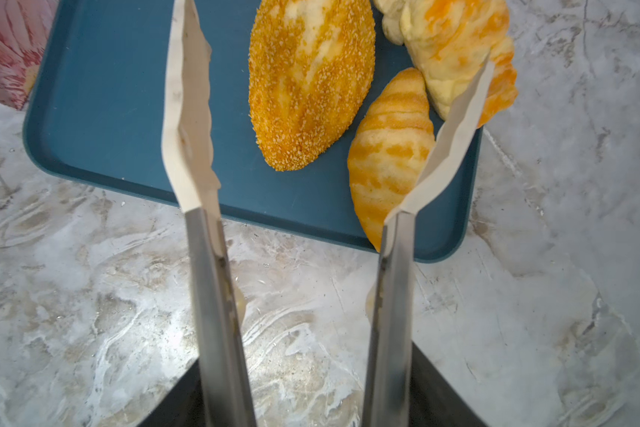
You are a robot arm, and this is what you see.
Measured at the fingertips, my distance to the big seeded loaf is 15.2 centimetres.
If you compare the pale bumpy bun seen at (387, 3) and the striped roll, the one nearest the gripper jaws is the striped roll.
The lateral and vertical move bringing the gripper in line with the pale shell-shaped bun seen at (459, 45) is 10.3 centimetres to the right and 9.9 centimetres up.
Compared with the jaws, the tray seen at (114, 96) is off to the left.
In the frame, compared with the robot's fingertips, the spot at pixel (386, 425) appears lower.
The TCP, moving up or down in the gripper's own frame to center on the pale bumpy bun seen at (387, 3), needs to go 13.1 centimetres up.
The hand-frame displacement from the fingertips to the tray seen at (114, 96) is 17.0 centimetres to the left, 6.6 centimetres up and 17.5 centimetres forward.
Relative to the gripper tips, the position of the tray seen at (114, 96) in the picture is higher.
